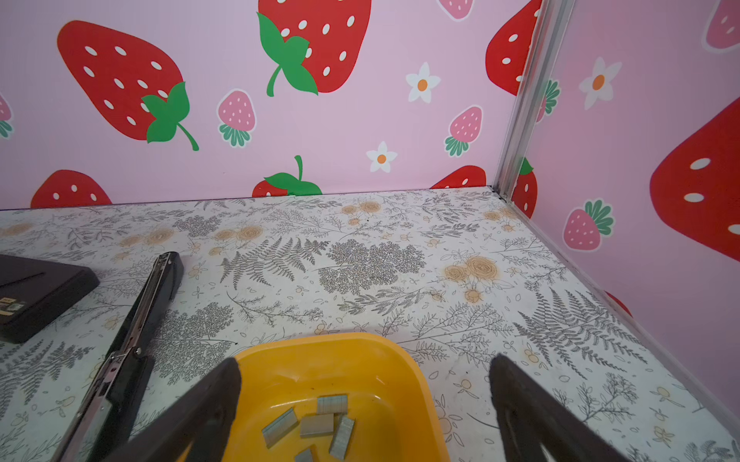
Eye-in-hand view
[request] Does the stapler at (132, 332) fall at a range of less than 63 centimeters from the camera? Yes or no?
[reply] Yes
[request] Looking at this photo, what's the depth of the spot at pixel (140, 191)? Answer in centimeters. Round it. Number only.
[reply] 54
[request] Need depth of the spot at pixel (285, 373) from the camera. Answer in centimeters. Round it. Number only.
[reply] 22
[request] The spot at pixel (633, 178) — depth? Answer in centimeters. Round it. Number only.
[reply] 33
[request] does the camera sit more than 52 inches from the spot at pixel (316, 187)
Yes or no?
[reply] No
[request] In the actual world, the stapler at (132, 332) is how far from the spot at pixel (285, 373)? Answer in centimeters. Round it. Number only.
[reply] 17
